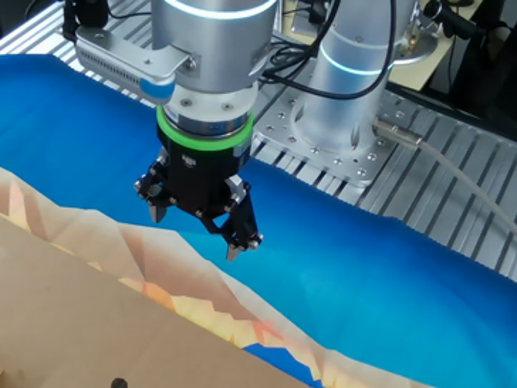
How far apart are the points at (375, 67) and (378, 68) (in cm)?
0.7
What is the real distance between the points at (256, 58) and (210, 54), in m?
0.043
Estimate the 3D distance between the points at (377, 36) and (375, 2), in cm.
5.4
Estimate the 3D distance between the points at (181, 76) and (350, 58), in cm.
55.2
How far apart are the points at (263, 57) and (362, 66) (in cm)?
51.9
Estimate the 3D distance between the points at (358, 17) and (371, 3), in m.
0.028
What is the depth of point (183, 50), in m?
0.501
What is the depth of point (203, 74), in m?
0.514
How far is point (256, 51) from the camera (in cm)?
51.5
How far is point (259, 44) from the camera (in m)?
0.512
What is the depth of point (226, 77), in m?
0.518
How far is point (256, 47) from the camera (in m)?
0.512
